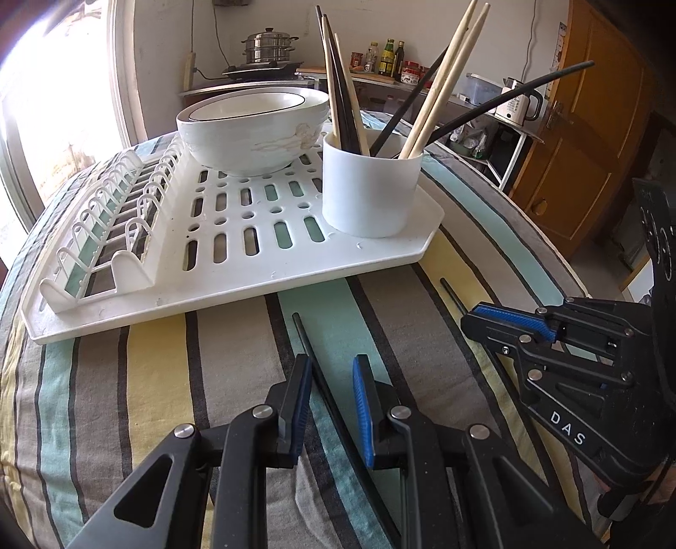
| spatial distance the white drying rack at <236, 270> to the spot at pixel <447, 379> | 141 mm |
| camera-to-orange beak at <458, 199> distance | can't see any orange beak |
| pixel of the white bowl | <253, 127> |
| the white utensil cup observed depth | 144 mm |
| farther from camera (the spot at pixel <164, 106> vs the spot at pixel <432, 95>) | the spot at pixel <164, 106> |
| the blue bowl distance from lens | blue bowl not found |
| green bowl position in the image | not found |
